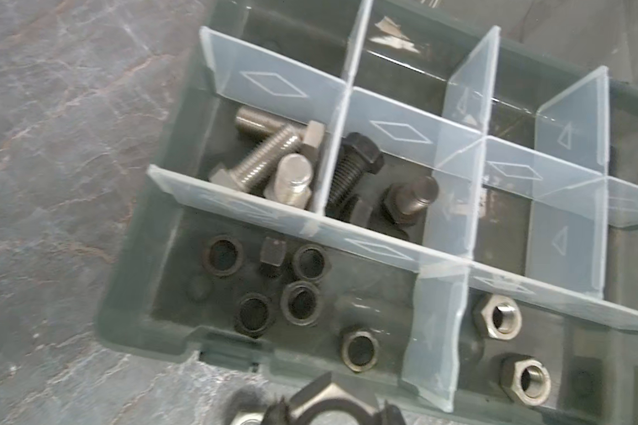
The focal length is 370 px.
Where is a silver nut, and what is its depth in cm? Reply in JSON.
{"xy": [496, 315], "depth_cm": 22.6}
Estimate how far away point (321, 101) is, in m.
0.192
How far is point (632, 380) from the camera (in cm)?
22.8
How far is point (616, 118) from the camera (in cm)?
25.1
